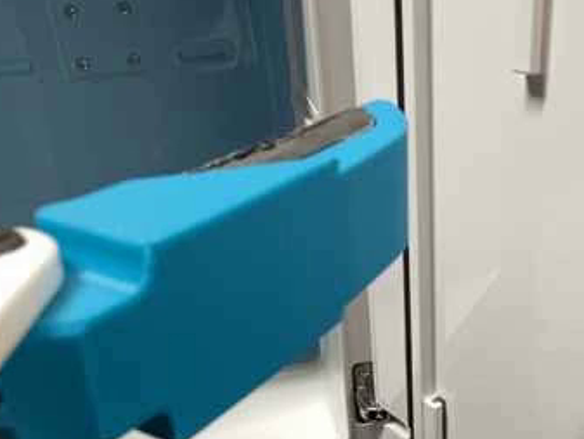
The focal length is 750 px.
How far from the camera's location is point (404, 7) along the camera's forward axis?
10.01 inches

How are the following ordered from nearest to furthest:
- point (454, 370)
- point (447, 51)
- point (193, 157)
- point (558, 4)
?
point (558, 4) < point (447, 51) < point (454, 370) < point (193, 157)

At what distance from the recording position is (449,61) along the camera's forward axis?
24.9 cm

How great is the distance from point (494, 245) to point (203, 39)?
275 mm

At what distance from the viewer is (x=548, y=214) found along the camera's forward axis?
229 millimetres

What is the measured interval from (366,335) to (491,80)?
5.89 inches

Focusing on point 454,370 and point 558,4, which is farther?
point 454,370

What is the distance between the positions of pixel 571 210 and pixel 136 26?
1.046 ft

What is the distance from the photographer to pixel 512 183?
239mm

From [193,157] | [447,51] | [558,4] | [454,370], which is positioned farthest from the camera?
[193,157]

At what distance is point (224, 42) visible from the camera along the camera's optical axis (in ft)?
1.557

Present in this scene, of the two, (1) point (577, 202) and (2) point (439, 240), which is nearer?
(1) point (577, 202)

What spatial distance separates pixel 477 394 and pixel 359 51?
139mm

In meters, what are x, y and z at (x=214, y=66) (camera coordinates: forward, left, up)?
(0.480, 0.046, 0.092)

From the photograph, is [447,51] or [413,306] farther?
[413,306]

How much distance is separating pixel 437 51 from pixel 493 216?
0.190ft

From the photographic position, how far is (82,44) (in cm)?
46.7

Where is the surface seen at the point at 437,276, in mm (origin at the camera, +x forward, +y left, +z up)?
(287, -56, -22)

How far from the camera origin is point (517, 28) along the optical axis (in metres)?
0.219

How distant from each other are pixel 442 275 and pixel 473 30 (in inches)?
3.68

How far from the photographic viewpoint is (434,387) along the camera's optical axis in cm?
30.9

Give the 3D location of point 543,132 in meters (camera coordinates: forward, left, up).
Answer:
(0.222, -0.075, 0.026)

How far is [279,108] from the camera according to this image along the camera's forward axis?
0.494 m
